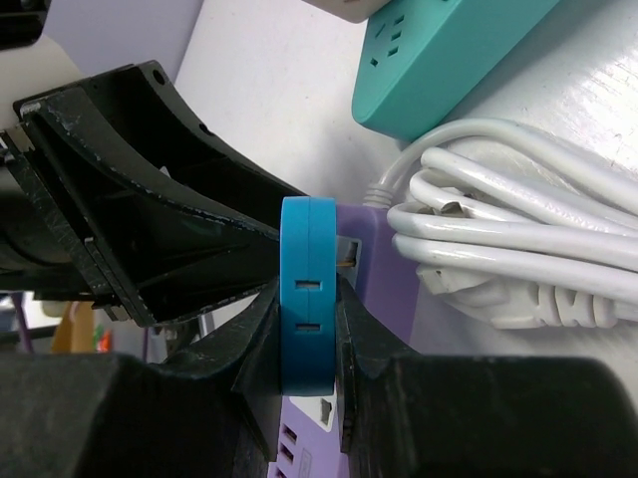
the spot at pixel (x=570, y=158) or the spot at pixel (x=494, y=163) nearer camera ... the spot at pixel (x=570, y=158)
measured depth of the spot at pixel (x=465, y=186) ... 0.137 meters
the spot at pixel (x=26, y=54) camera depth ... 0.147 meters
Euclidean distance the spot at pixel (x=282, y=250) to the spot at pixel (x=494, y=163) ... 0.083 meters
